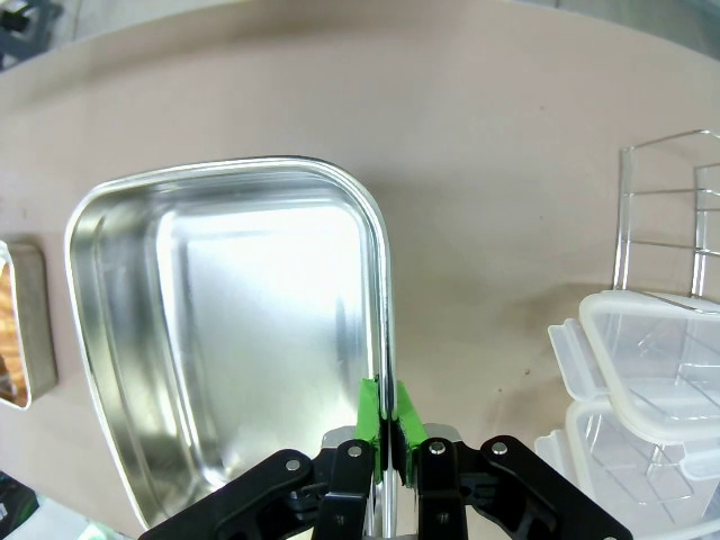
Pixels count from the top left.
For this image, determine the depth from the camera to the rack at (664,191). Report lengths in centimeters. 26.7 centimeters.
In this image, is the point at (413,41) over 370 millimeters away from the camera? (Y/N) N.
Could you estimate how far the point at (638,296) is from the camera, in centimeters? 27.3 centimeters.
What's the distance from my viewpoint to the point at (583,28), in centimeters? 25.8 centimeters.
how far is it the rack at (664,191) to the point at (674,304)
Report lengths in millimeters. 97 millimeters.
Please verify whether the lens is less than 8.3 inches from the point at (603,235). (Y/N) N.
